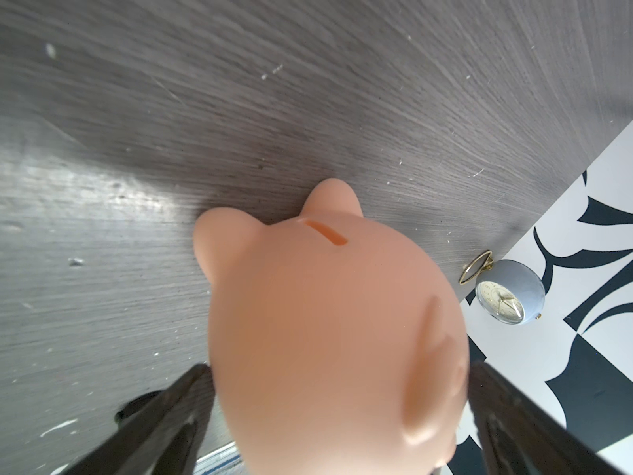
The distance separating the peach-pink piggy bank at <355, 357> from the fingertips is 1.0 in.
